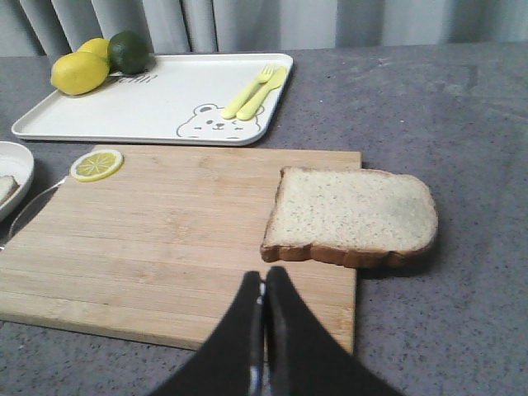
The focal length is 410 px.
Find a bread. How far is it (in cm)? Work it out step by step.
Pixel: (361, 218)
Edges: (271, 212), (437, 223)
Size in pixels = sqrt((437 - 271)^2 + (223 - 212)^2) = 166 px
True size ≈ 13.5 cm
Depth = focal length * true size / size in pixels = 410 * 13.5 / 166 = 33.3 cm
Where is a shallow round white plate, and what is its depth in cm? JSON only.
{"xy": [17, 162], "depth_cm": 50.3}
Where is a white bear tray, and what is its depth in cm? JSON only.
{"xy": [169, 105], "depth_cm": 60.8}
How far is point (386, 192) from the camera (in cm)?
35.8
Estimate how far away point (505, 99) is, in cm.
51.6
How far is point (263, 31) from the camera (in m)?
0.770
